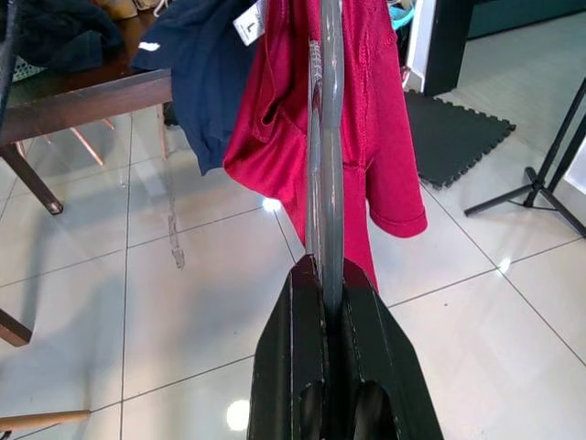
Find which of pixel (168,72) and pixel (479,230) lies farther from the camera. pixel (479,230)
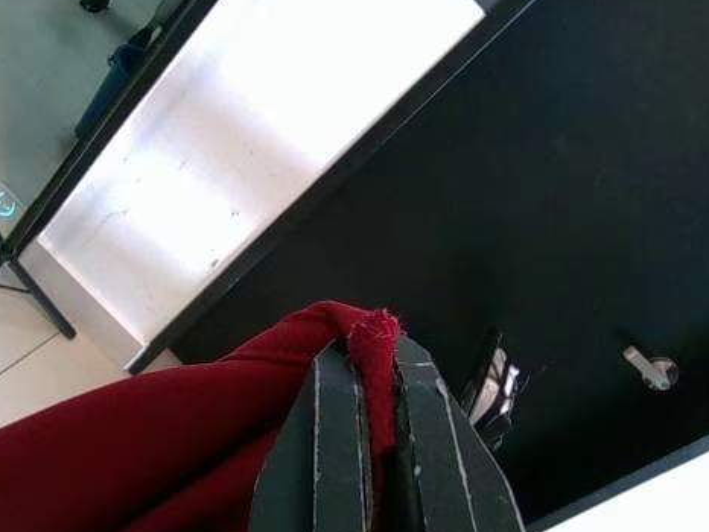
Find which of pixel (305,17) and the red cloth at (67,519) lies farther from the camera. pixel (305,17)
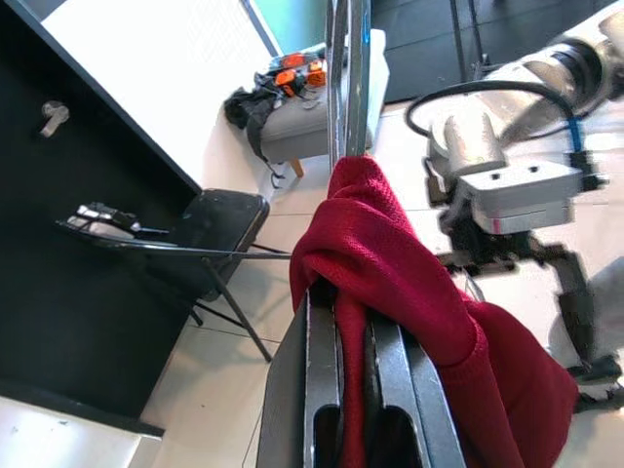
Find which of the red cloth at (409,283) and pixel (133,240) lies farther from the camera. pixel (133,240)
